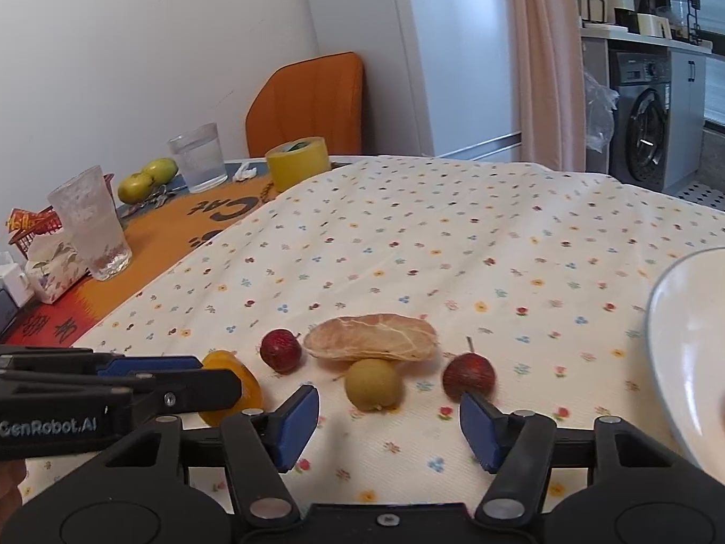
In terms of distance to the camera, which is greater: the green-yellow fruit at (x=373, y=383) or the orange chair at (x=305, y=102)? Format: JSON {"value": "orange chair"}
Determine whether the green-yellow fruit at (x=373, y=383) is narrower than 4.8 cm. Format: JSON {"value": true}
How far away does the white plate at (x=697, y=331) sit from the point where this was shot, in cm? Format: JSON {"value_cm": 17.0}
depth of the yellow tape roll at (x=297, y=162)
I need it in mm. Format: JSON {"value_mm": 458}
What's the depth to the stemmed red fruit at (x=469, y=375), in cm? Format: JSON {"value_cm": 17.8}
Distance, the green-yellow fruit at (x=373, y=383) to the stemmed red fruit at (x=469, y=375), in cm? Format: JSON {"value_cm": 4.5}
